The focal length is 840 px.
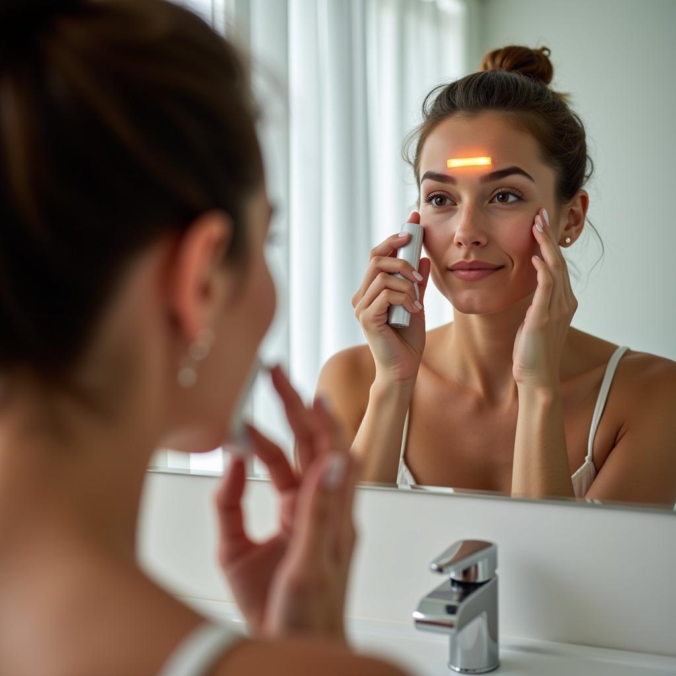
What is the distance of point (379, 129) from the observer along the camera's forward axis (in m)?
1.00

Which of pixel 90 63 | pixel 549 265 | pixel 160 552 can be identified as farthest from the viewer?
pixel 160 552

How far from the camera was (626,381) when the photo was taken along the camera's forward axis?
882 mm

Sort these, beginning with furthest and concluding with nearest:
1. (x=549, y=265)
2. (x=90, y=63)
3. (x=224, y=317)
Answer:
(x=549, y=265), (x=224, y=317), (x=90, y=63)

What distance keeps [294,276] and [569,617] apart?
50cm

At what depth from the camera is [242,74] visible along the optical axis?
0.45 meters

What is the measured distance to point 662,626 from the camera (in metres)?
0.82

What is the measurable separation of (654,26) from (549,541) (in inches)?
21.6

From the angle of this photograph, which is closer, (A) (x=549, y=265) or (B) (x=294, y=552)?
(B) (x=294, y=552)

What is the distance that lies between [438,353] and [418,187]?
188 mm

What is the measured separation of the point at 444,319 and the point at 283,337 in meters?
0.21

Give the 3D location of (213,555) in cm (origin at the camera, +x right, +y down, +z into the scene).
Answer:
(-15, 26, 102)

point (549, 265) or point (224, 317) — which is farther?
point (549, 265)

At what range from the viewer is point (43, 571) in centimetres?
39

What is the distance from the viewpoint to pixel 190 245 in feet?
1.34

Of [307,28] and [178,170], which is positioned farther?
[307,28]

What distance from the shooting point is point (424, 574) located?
2.98 feet

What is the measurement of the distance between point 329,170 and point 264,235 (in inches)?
22.4

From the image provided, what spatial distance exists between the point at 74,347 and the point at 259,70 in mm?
203

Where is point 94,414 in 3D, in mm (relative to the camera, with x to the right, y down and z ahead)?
(-120, 38, 415)

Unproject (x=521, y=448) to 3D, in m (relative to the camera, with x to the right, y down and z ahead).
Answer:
(0.19, 0.12, 0.89)

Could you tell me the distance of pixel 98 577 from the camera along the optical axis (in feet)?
1.29

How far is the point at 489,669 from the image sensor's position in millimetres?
806
